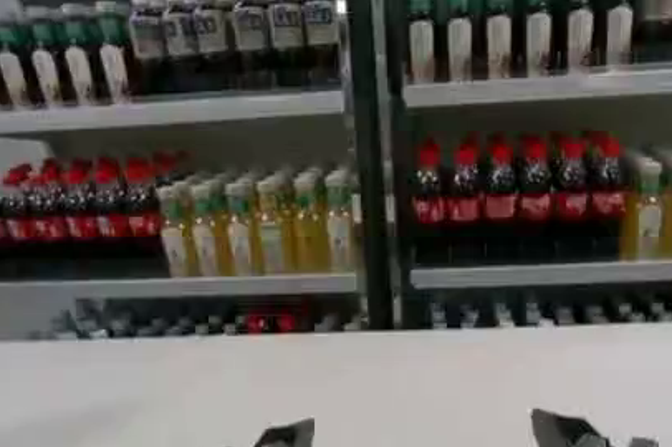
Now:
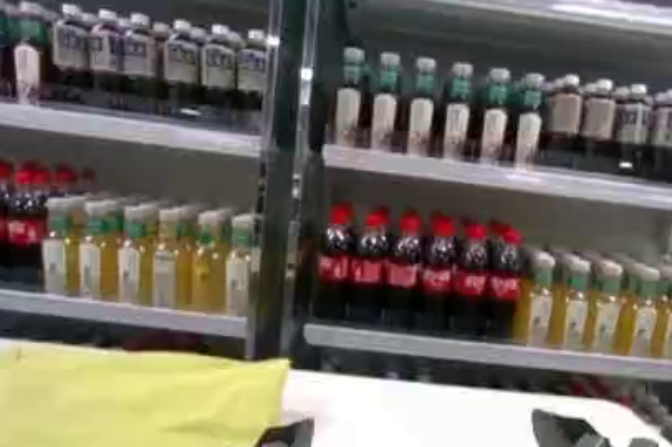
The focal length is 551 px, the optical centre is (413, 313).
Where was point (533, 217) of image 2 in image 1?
[631, 121]
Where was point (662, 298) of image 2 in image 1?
out of view
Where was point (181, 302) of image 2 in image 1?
[290, 266]
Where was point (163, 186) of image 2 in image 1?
[258, 156]
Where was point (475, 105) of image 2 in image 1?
[556, 10]
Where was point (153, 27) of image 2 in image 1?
out of view
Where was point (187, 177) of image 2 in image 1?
[272, 142]
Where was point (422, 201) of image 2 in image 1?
[510, 125]
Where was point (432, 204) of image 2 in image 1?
[520, 126]
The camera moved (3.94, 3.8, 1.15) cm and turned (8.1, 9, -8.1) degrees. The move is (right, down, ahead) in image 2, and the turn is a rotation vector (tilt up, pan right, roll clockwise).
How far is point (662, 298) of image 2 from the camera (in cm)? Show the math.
Match in image 1: out of view, so can't triangulate
Depth by eye: about 116.0 cm
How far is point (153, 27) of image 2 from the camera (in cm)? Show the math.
Match in image 1: out of view, so can't triangulate
Depth by eye: about 108.3 cm
